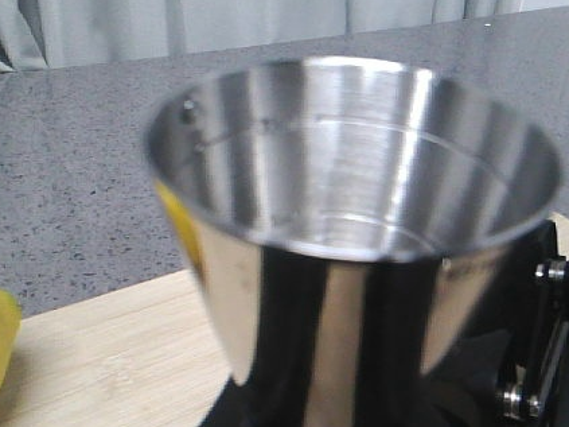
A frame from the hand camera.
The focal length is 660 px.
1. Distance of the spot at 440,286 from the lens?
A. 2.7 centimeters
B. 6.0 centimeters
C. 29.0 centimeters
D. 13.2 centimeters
B
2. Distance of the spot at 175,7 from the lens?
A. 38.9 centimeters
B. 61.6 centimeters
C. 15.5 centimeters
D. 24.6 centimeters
B
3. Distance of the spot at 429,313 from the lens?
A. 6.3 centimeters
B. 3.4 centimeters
A
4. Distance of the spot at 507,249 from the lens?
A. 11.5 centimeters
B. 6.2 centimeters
B
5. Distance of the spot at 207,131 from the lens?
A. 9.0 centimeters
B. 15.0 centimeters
A
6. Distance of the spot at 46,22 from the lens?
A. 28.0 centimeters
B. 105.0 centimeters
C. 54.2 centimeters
C
